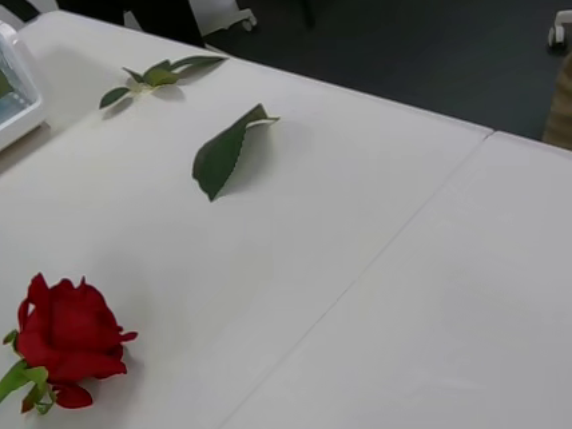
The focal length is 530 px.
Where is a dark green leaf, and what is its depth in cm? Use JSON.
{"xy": [214, 163], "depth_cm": 47.5}
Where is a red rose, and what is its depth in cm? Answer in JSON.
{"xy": [70, 333], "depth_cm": 32.4}
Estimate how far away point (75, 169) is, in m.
0.568
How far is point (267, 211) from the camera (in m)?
0.428
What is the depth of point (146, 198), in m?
0.492
